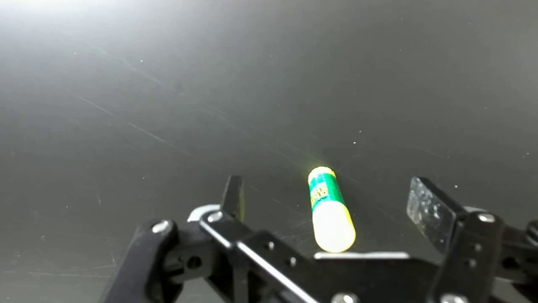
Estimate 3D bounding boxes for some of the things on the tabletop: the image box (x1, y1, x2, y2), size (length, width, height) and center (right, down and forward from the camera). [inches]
green yellow glue stick: [308, 167, 356, 252]; [1.2, 1.2, 4.5]; [2.1, 1.7, 11.2] in

